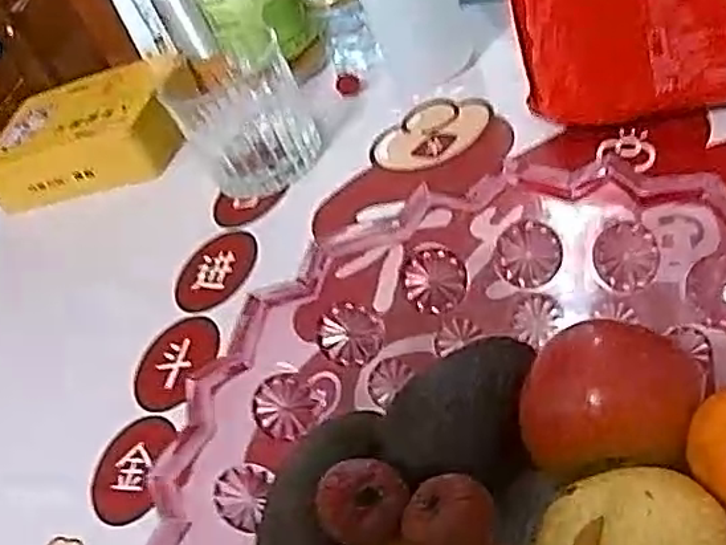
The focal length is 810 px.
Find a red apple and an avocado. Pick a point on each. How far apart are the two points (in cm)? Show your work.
Red apple: pixel (608, 395), depth ≈ 27.3 cm
Avocado: pixel (456, 409), depth ≈ 29.9 cm
Offset across the image ≈ 5.3 cm
Depth offset = 29.9 − 27.3 = 2.6 cm
Total distance = √(offset across the image² + depth offset²) = √(5.3² + 2.6²) = 5.9 cm
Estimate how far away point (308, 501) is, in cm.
28.7
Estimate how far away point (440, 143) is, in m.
0.48
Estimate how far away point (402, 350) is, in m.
0.35
